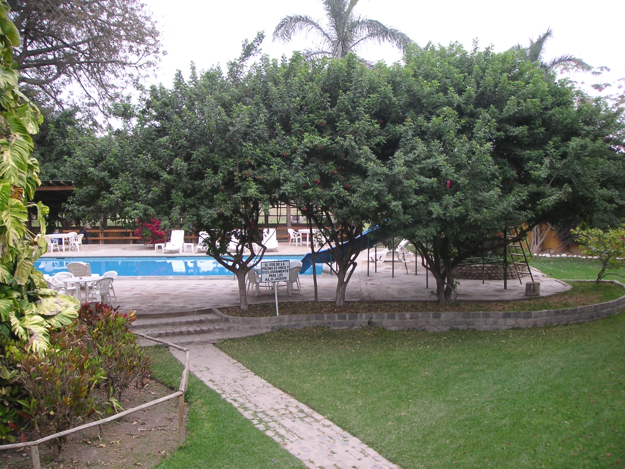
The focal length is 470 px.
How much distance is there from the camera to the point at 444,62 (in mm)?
8953

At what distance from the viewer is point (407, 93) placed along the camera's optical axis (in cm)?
859

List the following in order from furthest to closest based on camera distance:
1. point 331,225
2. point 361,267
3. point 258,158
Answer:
1. point 361,267
2. point 331,225
3. point 258,158

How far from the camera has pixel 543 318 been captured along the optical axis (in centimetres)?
934

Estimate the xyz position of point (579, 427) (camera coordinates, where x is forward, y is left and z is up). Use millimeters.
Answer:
(4867, -2744, -1976)

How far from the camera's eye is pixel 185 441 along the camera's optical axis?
4660 mm

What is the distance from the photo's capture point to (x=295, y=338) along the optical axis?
8.59 m

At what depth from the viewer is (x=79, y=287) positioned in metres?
10.2

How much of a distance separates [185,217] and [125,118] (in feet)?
8.15

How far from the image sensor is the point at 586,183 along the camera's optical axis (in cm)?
831

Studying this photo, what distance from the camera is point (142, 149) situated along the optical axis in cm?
844

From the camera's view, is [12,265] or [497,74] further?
[497,74]

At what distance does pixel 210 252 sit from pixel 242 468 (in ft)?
19.7

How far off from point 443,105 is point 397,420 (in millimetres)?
5560

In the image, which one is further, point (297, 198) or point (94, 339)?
point (297, 198)

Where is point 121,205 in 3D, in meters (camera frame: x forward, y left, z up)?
(7.87, 3.17, 0.48)

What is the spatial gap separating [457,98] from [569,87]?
2.77 m

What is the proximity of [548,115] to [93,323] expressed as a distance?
8355 mm

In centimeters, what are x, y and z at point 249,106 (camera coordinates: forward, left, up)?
(763, 101, 206)

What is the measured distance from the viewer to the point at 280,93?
8.20m

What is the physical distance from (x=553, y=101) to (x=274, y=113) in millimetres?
5273

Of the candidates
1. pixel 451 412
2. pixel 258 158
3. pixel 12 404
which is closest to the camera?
pixel 12 404

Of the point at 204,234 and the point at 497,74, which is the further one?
the point at 204,234
